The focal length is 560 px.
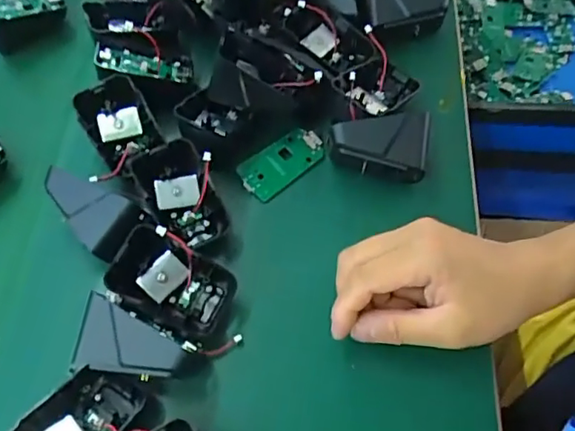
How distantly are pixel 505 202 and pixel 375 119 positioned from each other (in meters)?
0.490

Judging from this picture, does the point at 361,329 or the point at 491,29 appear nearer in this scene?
the point at 361,329

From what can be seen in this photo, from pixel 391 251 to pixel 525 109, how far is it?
324 mm

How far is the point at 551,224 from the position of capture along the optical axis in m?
0.826

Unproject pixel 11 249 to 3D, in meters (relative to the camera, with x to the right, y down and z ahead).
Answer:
(-0.194, 0.024, 0.396)

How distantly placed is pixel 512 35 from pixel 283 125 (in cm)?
44.9

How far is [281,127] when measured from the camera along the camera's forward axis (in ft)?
1.319

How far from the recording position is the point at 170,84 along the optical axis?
406 mm

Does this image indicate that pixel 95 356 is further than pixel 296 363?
No

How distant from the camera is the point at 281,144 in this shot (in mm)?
404

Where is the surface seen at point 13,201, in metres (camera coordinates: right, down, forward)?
(-0.198, -0.010, 0.407)

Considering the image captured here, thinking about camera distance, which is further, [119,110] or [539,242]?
[119,110]

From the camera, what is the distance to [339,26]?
0.441 m

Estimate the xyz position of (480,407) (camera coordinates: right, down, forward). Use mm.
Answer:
(114, 114, 334)

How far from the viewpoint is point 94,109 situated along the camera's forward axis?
15.10 inches

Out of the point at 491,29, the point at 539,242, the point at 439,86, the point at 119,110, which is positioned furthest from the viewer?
the point at 491,29

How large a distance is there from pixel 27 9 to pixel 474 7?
0.517m

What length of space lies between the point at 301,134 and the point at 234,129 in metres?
0.048

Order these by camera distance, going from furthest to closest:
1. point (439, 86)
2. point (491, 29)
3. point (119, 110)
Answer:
point (491, 29) > point (439, 86) > point (119, 110)

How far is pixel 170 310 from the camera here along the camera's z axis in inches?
13.34

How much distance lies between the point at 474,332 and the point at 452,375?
52 millimetres

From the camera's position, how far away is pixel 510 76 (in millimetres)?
668

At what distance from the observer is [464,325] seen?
0.304m
